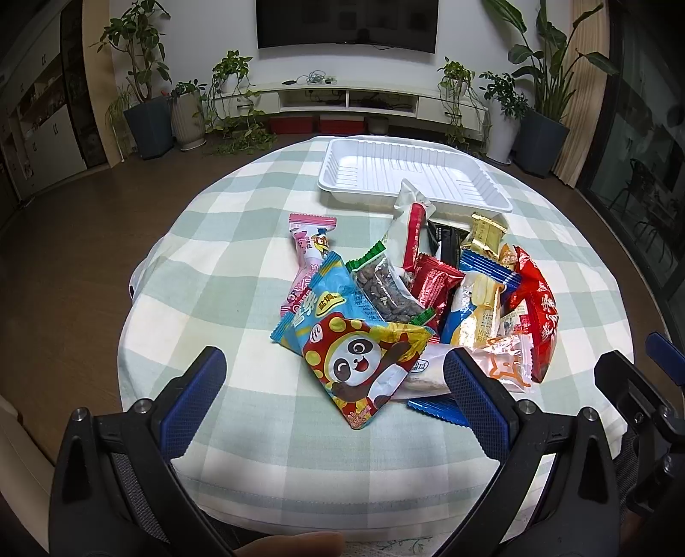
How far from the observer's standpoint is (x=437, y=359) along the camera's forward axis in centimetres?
17.7

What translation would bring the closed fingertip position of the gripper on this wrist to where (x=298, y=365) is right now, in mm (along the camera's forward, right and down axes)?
(73, -29, 37)

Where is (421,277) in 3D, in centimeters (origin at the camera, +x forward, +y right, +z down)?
(22.2, 7.5, 0.2)

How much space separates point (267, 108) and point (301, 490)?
228.1 centimetres

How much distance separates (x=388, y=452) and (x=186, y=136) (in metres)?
2.41

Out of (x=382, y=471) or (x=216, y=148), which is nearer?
(x=382, y=471)

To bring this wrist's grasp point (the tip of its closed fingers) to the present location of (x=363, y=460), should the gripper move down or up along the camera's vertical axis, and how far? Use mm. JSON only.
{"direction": "down", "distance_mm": 92}

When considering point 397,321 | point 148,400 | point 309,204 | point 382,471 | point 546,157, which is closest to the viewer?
point 148,400

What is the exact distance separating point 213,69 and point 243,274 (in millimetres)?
2246

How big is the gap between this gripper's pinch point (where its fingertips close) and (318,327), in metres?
0.05

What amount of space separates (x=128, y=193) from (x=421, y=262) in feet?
7.19

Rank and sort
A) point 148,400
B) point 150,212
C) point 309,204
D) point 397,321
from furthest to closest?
1. point 150,212
2. point 309,204
3. point 397,321
4. point 148,400

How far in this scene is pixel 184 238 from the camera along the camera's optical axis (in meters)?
0.30

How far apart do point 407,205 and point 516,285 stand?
0.510 ft

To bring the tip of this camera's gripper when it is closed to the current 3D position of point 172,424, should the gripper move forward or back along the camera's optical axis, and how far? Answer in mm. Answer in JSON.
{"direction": "back", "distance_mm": 74}

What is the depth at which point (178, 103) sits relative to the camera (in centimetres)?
148.7

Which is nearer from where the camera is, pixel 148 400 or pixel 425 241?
pixel 148 400

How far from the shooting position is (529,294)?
0.19 meters

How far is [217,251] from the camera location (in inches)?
11.38

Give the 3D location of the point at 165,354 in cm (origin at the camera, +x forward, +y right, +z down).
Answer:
(19.4, -15.3, 7.1)

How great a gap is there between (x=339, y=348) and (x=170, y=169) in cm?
218.3

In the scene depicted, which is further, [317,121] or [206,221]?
[317,121]

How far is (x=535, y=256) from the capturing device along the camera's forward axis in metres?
0.29

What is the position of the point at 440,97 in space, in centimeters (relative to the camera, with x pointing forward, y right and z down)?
(157.9, 80.7, -136.4)

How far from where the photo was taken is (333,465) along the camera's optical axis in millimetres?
148

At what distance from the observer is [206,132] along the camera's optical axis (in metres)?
1.86

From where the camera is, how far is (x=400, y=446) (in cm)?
15.4
